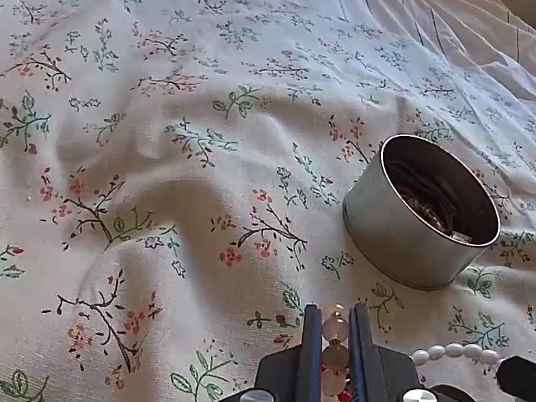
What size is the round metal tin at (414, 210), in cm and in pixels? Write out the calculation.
Real span ≈ 9.1 cm
Edges: (370, 162), (466, 267)
Span in pixels = sqrt((466 - 370)^2 + (267 - 162)^2) = 142 px
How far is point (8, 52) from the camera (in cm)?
24.8
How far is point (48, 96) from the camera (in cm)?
22.1
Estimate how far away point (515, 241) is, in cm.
31.7
